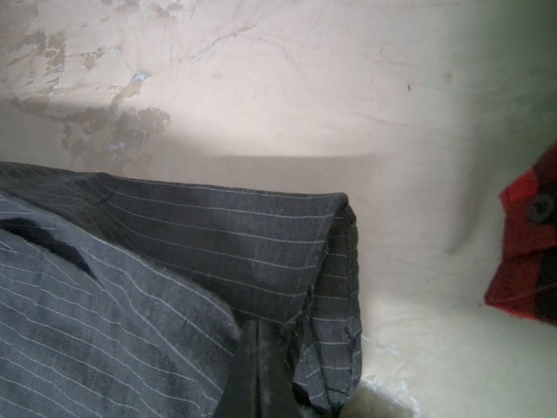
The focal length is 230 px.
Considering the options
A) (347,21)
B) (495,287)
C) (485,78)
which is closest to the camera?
(495,287)

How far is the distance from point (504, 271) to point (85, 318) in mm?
254

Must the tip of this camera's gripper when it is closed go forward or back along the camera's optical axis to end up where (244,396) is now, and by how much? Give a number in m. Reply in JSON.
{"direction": "back", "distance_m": 0.034}

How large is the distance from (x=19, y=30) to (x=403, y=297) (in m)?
0.501

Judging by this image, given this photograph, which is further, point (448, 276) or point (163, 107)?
point (163, 107)

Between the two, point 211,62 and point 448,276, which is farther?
point 211,62

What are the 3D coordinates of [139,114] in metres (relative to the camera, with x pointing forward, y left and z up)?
(0.213, 0.134, 0.085)

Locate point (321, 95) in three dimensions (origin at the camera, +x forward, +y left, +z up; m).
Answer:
(0.187, -0.032, 0.083)

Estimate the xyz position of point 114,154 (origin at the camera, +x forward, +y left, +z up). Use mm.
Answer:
(209, 157, 49)

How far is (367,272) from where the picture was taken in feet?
0.526

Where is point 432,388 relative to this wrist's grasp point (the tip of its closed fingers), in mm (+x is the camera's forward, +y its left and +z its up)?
(51, -98, -47)

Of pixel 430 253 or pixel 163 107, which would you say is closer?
pixel 430 253

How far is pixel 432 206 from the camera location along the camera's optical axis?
0.530 ft

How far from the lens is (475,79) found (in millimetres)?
171

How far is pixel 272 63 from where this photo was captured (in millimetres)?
199

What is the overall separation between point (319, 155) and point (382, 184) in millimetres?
47

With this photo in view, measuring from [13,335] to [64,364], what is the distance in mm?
60

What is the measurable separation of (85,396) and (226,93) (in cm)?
23.4

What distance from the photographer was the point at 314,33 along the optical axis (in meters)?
0.197

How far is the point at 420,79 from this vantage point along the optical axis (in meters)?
0.177

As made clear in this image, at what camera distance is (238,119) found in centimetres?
19.5

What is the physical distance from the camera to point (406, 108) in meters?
0.175

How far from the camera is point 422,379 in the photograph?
0.146 meters

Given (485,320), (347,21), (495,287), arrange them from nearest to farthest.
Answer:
(495,287) < (485,320) < (347,21)

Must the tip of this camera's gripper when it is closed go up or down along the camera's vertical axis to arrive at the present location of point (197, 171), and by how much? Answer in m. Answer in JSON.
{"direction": "up", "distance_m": 0.079}

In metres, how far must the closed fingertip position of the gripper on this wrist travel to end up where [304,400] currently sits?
0.076

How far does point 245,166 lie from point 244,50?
0.102m
